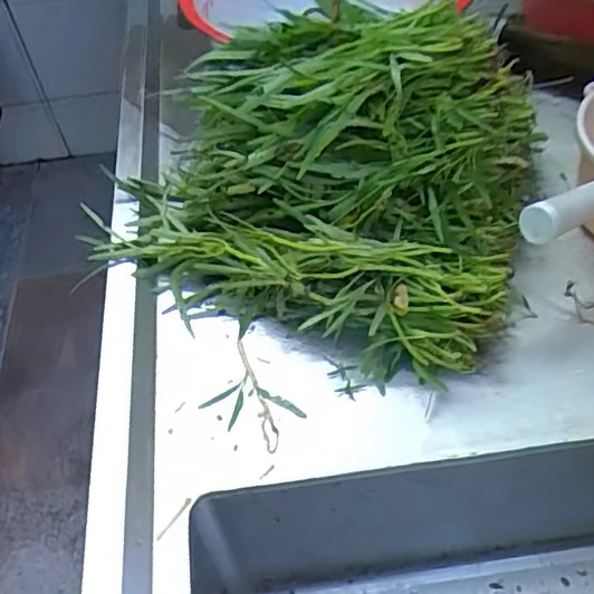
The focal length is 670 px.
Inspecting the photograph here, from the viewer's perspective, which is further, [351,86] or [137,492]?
[351,86]

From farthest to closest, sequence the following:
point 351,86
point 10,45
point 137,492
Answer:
point 10,45
point 351,86
point 137,492

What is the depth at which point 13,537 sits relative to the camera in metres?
1.35

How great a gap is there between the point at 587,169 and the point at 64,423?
119.1 centimetres

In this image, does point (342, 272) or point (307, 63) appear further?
point (307, 63)

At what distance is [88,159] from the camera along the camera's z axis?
2.00 m

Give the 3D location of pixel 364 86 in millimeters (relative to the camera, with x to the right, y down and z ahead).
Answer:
(62, -195, 615)

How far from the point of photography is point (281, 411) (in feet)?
1.98

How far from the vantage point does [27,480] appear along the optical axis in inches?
55.63

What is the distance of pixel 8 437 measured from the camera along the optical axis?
148.4 cm

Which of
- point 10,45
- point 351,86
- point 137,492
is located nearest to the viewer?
point 137,492

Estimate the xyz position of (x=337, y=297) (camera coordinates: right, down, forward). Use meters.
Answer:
(0.037, 0.000, 0.603)

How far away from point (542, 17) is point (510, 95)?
0.965 ft

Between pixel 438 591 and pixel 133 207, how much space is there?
551mm

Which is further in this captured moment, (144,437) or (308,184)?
(308,184)

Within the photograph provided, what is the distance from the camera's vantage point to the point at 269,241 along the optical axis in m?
0.63

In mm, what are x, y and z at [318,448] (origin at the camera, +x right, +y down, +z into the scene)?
(19, 130, 576)

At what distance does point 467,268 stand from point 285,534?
306 millimetres

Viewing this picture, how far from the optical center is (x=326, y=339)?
638 millimetres

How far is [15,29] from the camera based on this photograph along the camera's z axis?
5.727 feet

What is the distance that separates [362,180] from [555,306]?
0.743 feet

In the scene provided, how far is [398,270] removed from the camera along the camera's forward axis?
59.0 cm

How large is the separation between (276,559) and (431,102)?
48.9 cm
